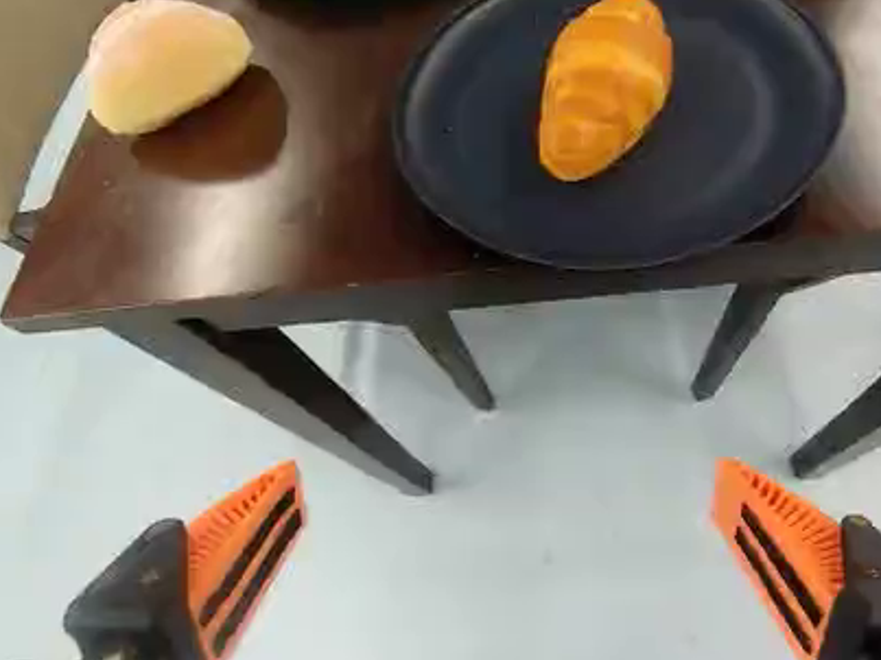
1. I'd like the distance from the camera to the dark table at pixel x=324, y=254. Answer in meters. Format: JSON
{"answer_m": 0.281}
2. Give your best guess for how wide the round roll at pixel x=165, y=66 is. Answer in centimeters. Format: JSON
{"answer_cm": 9.9}
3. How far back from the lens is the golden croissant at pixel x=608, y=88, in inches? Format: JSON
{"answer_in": 10.1}
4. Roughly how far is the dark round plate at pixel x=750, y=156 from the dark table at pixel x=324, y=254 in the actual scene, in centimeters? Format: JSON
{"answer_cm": 22.9}
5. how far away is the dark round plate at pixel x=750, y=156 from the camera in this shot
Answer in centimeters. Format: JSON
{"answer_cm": 26.7}
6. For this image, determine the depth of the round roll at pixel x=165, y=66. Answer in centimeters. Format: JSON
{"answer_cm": 30.3}
